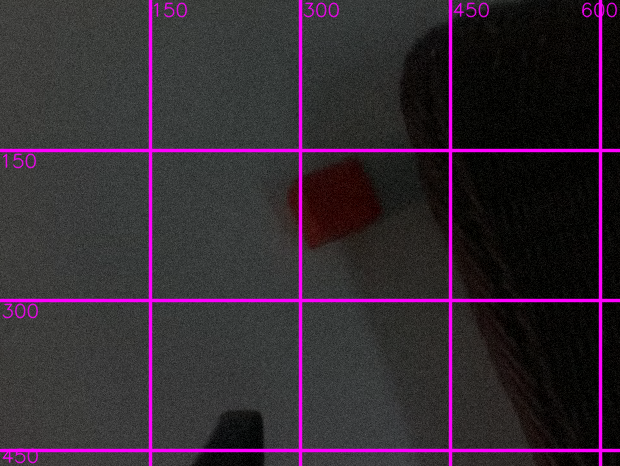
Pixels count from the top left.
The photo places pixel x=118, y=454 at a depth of 31.3 centimeters.
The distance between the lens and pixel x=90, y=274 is 33.1 centimeters.
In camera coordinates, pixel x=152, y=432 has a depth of 31.7 centimeters.
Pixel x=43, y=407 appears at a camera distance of 31.3 centimeters.
